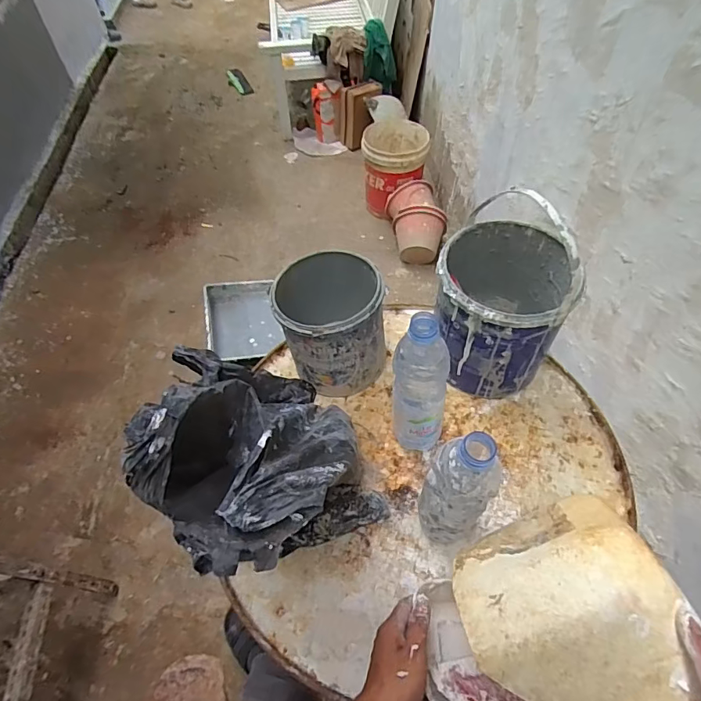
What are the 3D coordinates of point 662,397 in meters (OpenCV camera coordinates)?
(0.643, 0.096, 0.956)

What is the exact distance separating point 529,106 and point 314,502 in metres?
1.491

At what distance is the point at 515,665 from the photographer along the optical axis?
304mm

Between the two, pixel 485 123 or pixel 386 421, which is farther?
pixel 485 123

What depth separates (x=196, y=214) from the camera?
2.676 m

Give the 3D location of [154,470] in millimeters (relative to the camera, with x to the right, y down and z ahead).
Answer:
(-161, 98, 380)

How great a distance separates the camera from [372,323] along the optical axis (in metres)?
0.635

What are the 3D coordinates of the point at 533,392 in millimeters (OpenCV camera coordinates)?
(289, 66, 731)

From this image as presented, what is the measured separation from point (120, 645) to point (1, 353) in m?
1.398

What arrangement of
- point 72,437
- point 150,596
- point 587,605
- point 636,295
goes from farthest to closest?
point 72,437, point 150,596, point 636,295, point 587,605

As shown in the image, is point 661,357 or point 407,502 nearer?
point 407,502

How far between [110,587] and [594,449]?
1407 mm

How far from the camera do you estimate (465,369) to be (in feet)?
2.211

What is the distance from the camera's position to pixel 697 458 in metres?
0.874

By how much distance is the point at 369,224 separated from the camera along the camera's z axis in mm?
2565

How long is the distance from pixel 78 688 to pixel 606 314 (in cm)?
171.2

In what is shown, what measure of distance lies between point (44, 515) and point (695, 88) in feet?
6.767

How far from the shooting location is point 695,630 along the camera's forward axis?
0.275 meters

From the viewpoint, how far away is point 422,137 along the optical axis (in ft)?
8.090

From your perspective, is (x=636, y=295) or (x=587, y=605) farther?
(x=636, y=295)

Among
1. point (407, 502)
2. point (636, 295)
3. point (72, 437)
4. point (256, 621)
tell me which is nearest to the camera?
point (256, 621)

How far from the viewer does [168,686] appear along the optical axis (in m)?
1.269

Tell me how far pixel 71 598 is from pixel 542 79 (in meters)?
2.082
